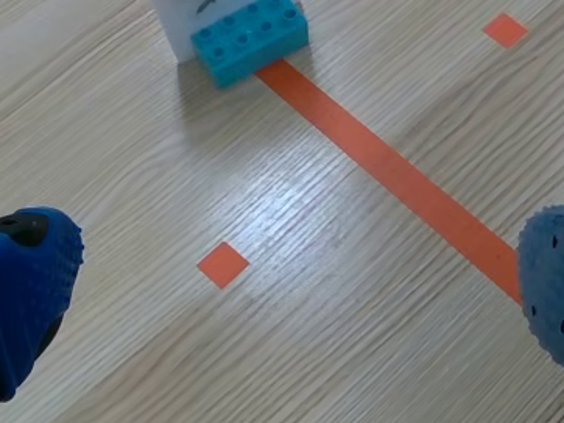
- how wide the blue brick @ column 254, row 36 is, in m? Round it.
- 0.04 m
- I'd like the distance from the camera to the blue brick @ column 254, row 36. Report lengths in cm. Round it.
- 36 cm
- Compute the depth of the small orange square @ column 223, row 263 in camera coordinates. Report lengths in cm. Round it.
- 32 cm
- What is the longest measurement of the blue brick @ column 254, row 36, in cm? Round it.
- 6 cm
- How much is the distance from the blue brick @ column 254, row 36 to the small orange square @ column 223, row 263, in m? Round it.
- 0.14 m
